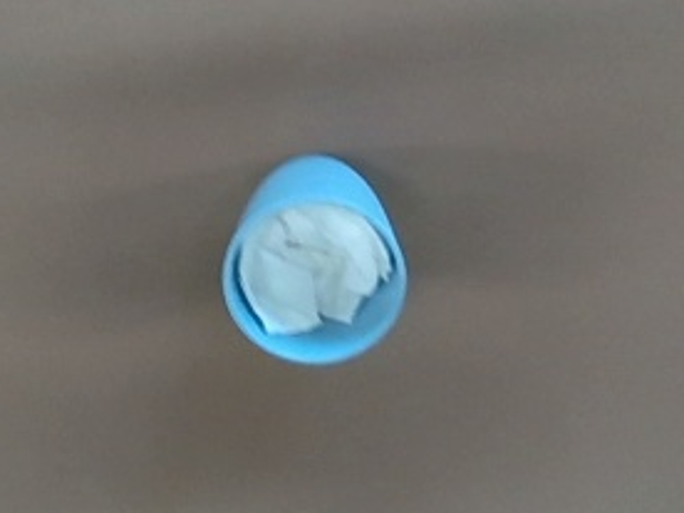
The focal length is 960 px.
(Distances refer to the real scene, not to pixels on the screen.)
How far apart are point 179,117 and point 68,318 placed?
134 millimetres

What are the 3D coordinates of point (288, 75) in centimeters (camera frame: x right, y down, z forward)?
(-2.7, -9.1, 48.3)

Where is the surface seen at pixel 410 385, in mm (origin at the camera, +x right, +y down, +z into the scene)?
(39, 74, 556)

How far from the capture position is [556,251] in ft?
1.725

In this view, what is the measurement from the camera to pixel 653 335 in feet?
1.799

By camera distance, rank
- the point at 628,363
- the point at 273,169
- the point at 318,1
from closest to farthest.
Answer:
the point at 318,1, the point at 273,169, the point at 628,363

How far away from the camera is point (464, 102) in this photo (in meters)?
0.492

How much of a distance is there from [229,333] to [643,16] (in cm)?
27.2

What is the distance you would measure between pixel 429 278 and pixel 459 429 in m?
0.100

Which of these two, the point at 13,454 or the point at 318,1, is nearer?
the point at 318,1

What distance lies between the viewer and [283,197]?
1.416ft

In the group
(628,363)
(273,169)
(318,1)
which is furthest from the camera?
(628,363)

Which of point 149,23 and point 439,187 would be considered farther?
point 439,187

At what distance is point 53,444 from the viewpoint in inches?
22.23

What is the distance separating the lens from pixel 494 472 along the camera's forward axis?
0.581 meters

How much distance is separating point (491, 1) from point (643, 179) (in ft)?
0.412

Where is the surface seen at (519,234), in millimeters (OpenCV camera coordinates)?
(94, -12, 521)

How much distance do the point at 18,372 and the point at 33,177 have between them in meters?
0.121

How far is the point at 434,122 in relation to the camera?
49.6cm

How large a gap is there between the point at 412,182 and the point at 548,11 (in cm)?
10.8

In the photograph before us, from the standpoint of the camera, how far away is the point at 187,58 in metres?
0.478

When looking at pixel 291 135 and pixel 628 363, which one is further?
pixel 628 363

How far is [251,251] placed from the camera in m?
0.437
